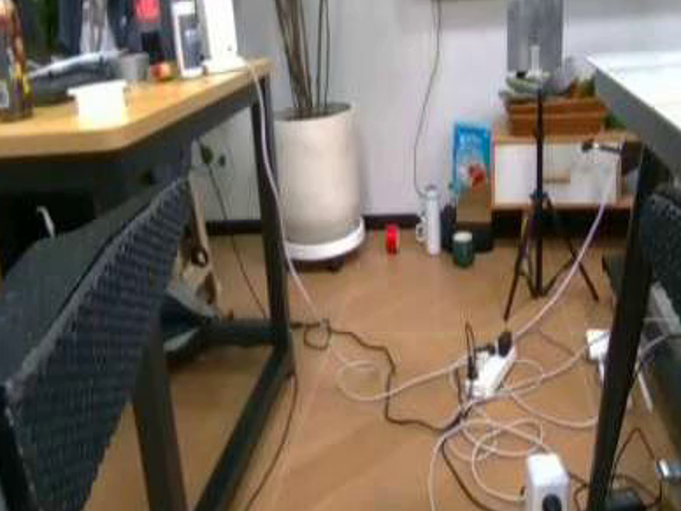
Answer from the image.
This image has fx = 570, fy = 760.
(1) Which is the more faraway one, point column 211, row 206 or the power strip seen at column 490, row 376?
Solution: point column 211, row 206
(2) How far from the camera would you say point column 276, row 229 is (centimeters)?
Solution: 163.9
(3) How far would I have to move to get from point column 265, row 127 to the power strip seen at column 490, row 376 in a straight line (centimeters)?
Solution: 83.4
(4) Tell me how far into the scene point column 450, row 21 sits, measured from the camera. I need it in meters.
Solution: 2.399
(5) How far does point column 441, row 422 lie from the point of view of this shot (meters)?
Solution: 1.534
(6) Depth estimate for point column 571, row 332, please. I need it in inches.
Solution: 70.7
